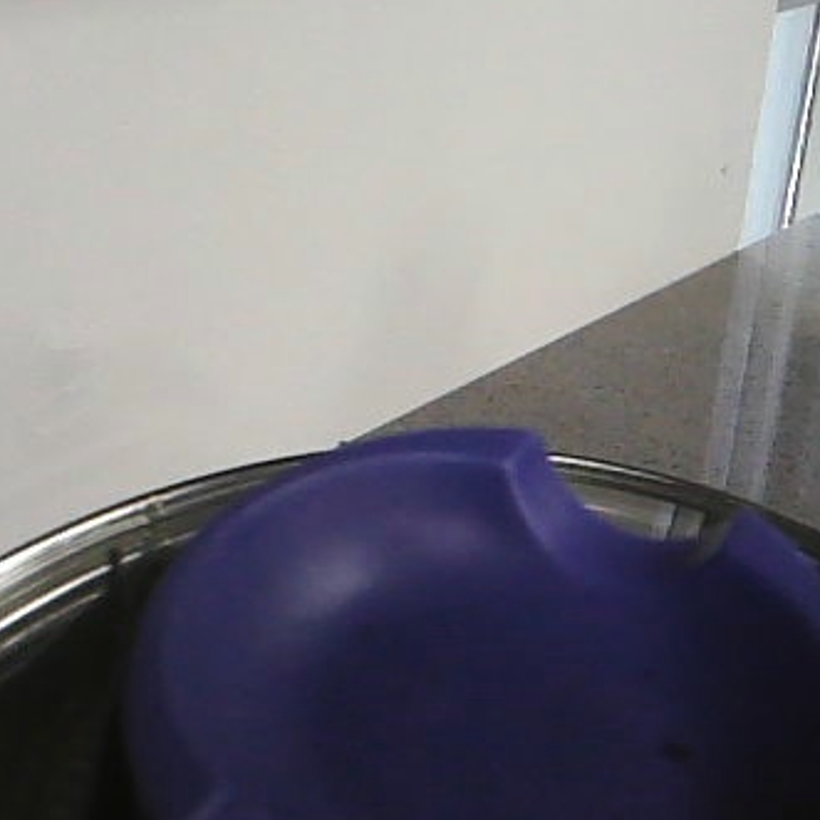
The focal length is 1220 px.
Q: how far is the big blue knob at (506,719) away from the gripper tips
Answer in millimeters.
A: 27 mm
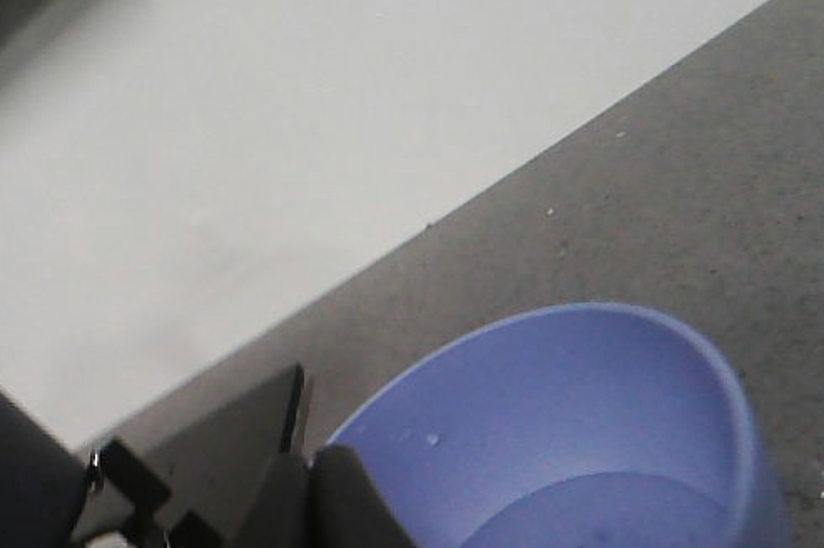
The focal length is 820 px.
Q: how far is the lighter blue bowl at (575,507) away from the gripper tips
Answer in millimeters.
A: 178 mm
